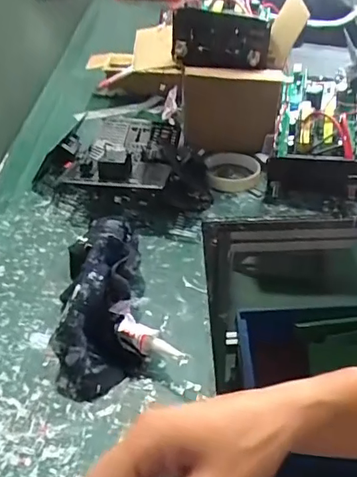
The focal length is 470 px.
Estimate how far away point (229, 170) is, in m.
0.68
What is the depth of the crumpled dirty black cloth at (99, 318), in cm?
47.4
